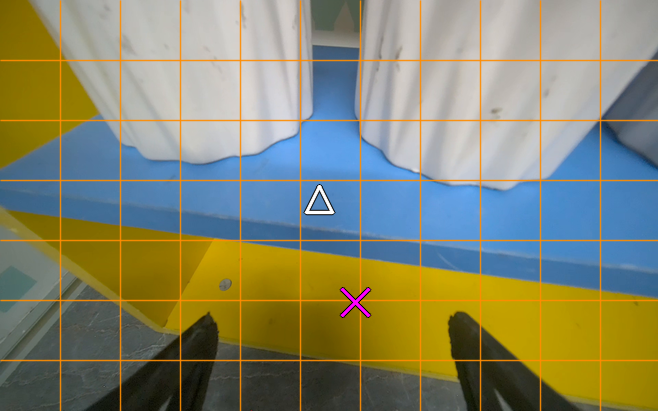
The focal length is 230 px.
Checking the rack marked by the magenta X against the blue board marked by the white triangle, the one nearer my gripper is the blue board.
